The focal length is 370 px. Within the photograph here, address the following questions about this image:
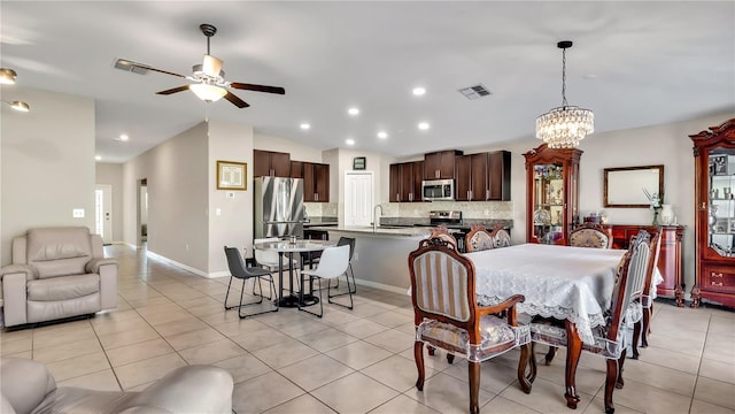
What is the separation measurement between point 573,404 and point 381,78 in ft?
10.6

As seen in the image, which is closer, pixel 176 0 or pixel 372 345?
pixel 176 0

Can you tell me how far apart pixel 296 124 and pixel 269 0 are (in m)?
3.69

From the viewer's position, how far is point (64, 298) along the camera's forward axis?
369 centimetres

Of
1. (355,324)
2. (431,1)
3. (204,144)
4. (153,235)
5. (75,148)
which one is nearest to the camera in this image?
(431,1)

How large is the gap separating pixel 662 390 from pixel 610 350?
2.10ft

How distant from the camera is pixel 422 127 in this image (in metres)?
5.86

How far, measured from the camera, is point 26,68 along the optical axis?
3.70 metres

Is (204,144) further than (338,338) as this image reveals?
Yes

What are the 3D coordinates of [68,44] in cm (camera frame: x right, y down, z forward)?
(-260, -141, 317)

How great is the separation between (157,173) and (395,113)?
5.93 m

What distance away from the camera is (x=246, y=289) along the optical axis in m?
5.23

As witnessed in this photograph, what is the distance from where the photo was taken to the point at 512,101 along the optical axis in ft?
14.6

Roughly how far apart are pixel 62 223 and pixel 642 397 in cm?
601

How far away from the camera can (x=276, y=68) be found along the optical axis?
11.8 feet

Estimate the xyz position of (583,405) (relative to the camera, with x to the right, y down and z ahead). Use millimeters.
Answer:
(1319, 1207, 2225)

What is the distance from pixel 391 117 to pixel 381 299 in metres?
2.61

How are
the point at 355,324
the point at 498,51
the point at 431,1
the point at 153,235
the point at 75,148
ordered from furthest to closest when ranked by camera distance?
the point at 153,235
the point at 75,148
the point at 355,324
the point at 498,51
the point at 431,1

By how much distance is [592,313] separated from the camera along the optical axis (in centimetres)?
220

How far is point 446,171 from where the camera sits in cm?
742

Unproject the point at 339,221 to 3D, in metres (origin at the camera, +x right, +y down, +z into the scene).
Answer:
(-0.62, 0.32, 8.09)

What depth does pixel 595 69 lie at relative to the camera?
11.1 ft

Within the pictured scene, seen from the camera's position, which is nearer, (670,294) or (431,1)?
(431,1)
